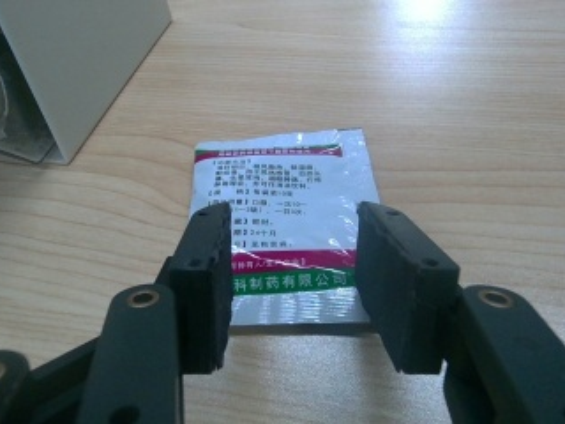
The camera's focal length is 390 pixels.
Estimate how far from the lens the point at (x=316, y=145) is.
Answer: Looks like 15.7 centimetres.
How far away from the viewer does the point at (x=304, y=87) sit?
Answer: It's roughly 18.7 centimetres from the lens.
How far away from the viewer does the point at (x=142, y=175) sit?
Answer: The depth is 16.3 centimetres.
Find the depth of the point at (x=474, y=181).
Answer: The point at (x=474, y=181) sits about 14.7 centimetres away.
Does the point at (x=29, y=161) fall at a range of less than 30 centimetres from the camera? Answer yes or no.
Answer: yes
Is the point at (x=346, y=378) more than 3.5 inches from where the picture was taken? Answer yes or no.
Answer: yes
